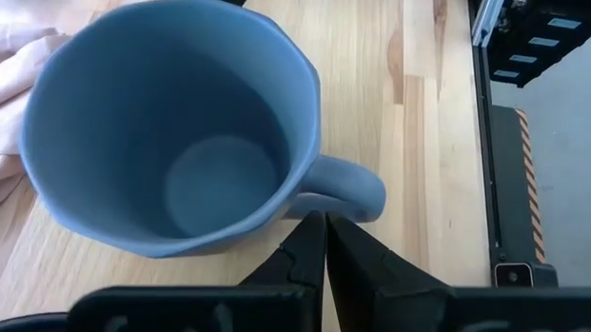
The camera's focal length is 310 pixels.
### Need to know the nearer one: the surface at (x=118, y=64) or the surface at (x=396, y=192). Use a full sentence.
Out of the surface at (x=118, y=64) and the surface at (x=396, y=192), closest to the camera is the surface at (x=118, y=64).

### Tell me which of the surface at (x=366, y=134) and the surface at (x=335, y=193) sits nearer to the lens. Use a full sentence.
Between the surface at (x=366, y=134) and the surface at (x=335, y=193), the one more in the foreground is the surface at (x=335, y=193).

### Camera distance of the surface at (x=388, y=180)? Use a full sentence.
The surface at (x=388, y=180) sits 13.8 in from the camera.

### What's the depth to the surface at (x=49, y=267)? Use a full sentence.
In this image, the depth of the surface at (x=49, y=267) is roughly 11.7 in.

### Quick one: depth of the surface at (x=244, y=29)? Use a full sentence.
In this image, the depth of the surface at (x=244, y=29) is roughly 4.5 in.

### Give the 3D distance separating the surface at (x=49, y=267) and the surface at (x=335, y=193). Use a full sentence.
As the crow flies, the surface at (x=49, y=267) to the surface at (x=335, y=193) is 12.9 in.

